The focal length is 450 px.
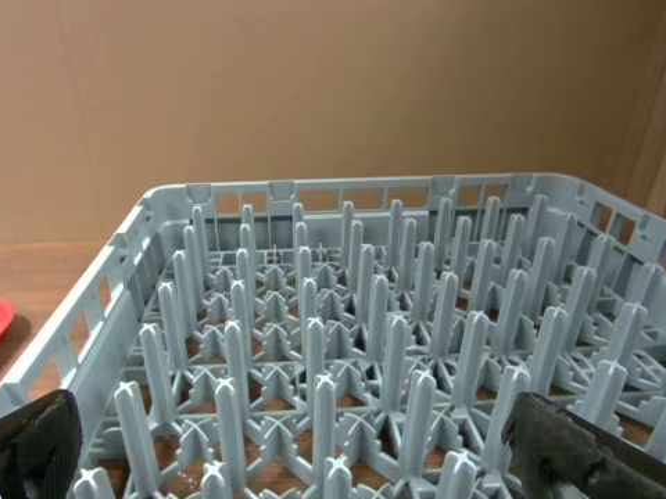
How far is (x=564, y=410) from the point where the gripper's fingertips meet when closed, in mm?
51

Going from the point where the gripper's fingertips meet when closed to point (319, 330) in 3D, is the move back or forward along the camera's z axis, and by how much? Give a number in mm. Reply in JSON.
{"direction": "forward", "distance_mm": 219}

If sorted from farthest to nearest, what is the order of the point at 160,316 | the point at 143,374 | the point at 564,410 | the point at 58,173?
the point at 58,173 > the point at 160,316 > the point at 143,374 > the point at 564,410

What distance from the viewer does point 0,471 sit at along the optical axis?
66 millimetres

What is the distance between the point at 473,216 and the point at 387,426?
1.041 feet

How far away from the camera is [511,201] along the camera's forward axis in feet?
1.805

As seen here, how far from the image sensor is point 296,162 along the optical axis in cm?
59.9

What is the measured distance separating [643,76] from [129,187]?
689mm

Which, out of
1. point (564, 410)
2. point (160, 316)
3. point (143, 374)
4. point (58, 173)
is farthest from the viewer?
point (58, 173)

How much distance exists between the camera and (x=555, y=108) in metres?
0.617

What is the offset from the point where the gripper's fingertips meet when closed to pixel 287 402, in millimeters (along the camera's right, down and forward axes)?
(-26, 78, 236)

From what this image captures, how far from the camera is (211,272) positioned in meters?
0.491

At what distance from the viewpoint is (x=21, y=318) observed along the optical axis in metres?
0.433

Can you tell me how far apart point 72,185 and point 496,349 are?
54.0cm

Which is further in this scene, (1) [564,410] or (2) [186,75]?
(2) [186,75]

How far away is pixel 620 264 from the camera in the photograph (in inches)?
18.05

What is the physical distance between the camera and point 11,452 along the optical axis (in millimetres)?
68

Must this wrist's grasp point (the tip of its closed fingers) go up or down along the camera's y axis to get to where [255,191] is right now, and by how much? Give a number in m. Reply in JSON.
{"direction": "up", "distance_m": 0.100}

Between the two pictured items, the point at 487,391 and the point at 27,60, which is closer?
the point at 487,391

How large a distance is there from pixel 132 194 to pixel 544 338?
0.509 m

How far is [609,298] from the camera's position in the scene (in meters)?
0.456

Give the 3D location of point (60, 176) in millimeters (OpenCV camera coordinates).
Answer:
(-358, -96, 560)

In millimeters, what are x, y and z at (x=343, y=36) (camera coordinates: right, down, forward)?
(11, -255, 540)

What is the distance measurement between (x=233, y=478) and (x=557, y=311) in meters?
0.233

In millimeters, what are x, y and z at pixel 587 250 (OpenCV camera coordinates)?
(274, 1, 508)

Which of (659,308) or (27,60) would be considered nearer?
(659,308)

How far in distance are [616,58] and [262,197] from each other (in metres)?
0.486
